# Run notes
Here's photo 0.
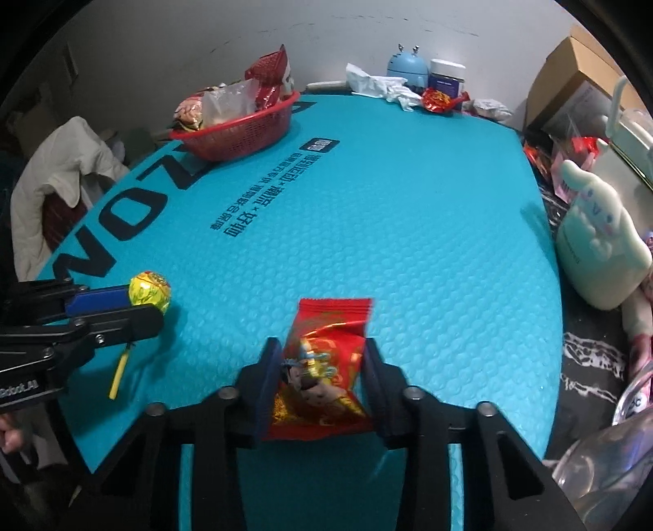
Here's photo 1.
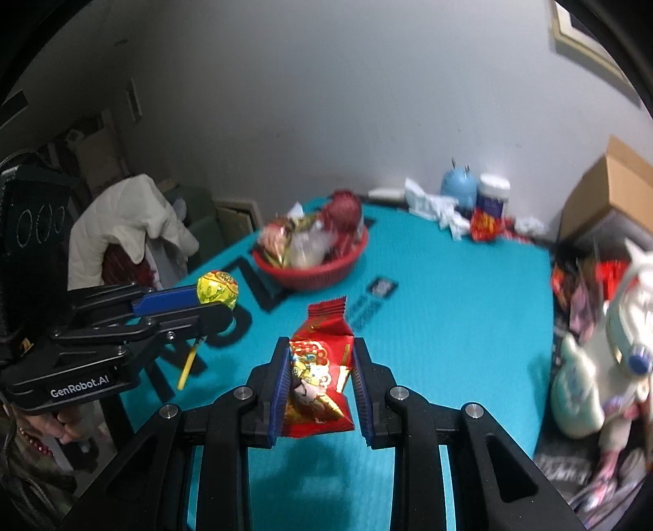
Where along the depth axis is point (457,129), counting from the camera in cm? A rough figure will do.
Seen from the camera, point (457,129) lies at a depth of 41 centimeters.
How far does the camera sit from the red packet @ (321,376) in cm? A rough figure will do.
As far as I can tell, the red packet @ (321,376) is 10 centimeters from the camera.
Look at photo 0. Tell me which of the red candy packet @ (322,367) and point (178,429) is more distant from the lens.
Of the red candy packet @ (322,367) and point (178,429), the one with the larger depth is the red candy packet @ (322,367).
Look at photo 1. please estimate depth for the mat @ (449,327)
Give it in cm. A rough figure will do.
The mat @ (449,327) sits 28 centimeters from the camera.
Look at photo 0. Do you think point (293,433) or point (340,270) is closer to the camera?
Between point (340,270) and point (293,433), the nearer to the camera turns out to be point (293,433).
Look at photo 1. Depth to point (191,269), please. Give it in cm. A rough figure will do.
From where the picture was taken, point (191,269) is about 107 centimeters away.
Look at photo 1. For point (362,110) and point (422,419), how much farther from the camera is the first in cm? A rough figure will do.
Point (362,110) sits deeper in the scene than point (422,419), by 45 centimeters.
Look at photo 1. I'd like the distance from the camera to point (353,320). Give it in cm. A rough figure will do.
Along the camera's viewing axis, point (353,320) is 32 centimeters out.
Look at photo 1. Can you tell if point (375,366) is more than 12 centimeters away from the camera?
no
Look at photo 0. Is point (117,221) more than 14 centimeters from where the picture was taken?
yes
